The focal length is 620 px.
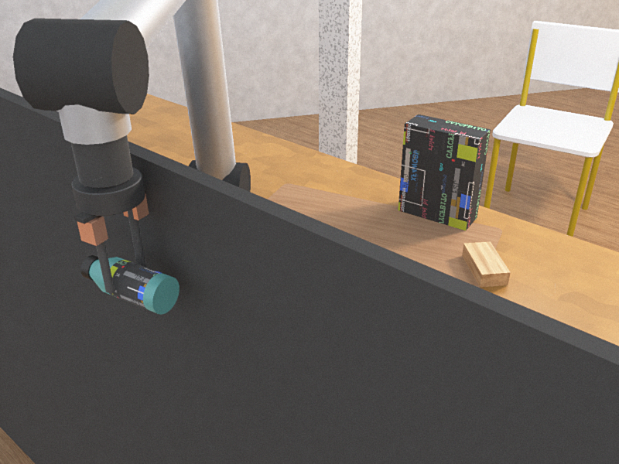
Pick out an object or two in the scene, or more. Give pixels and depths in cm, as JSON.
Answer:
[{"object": "box", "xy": [442, 170], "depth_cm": 126.6}, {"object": "bottle", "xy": [135, 283], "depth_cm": 72.7}, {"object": "block", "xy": [486, 264], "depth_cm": 114.3}]

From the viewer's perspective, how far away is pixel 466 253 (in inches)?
47.09

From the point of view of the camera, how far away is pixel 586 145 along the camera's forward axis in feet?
8.403

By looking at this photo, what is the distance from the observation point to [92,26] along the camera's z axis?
59.2 cm

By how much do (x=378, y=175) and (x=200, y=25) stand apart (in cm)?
71.0

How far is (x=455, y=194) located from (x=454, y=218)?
56mm

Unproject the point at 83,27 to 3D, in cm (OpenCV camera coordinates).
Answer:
(-21.7, -19.6, 59.2)

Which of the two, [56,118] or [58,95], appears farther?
[56,118]

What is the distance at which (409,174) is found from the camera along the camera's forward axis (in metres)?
1.316

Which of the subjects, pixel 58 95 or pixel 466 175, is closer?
pixel 58 95

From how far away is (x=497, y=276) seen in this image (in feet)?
3.685

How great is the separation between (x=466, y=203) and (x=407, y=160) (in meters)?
0.152

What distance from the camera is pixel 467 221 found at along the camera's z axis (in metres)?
1.291

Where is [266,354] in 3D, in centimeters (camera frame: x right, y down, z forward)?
(-5.0, 14.2, 71.7)

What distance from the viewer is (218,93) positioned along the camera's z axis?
1.004 metres

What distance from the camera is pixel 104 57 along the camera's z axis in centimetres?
57.8

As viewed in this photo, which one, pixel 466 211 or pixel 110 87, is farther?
pixel 466 211

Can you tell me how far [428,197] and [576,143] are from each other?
156.1 cm
